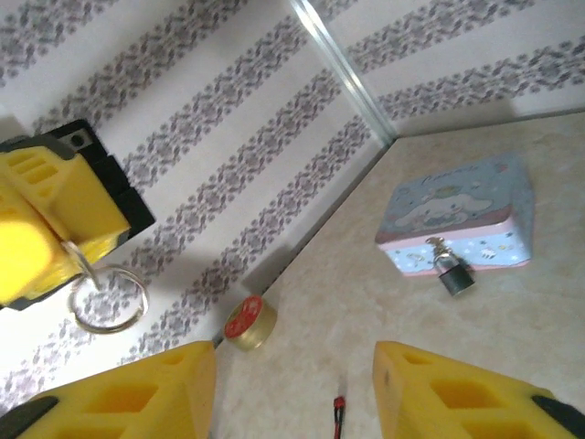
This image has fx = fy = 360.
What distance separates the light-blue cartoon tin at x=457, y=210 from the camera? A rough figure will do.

That's 43cm.

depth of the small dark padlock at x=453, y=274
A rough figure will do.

It's about 43cm away.

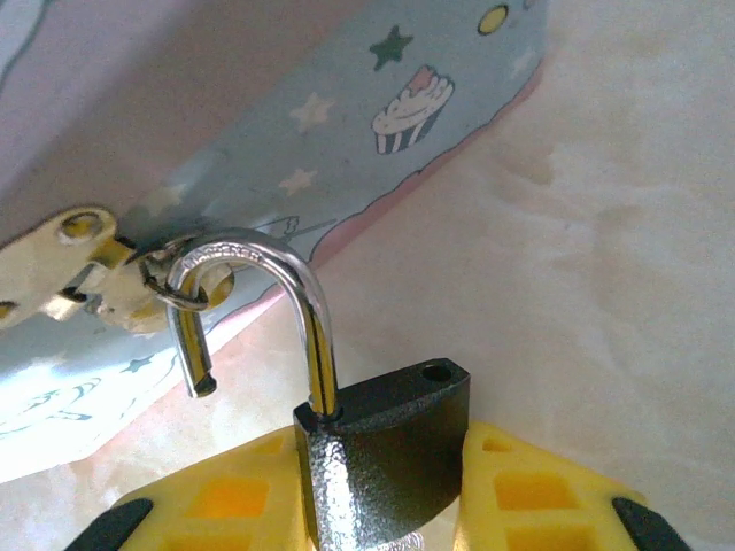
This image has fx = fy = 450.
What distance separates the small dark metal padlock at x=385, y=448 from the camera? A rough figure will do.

That's 7cm.

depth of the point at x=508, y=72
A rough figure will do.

It's about 8cm away.

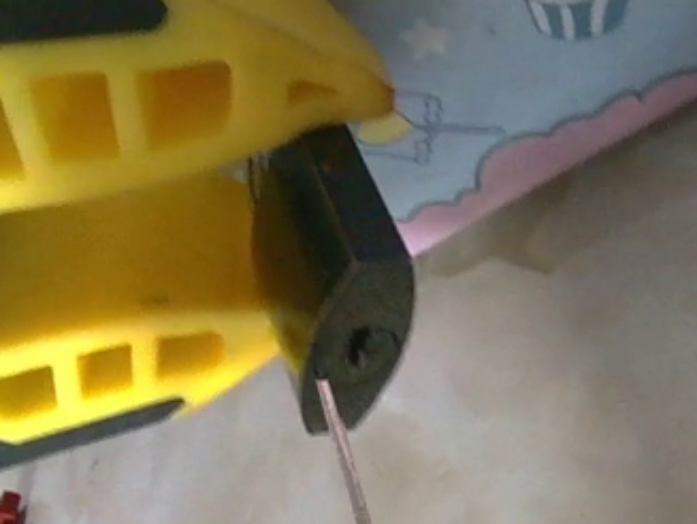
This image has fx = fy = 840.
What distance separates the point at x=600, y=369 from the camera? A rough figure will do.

That's 13cm.

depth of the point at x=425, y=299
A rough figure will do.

It's about 17cm away.

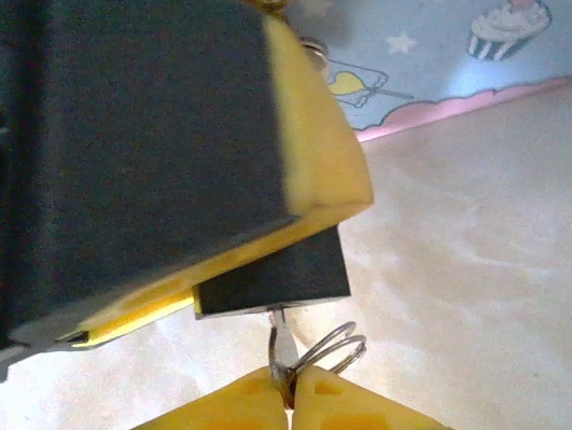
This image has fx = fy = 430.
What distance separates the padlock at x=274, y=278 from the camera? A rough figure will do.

That's 8cm.

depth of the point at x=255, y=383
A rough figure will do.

It's about 8cm away.

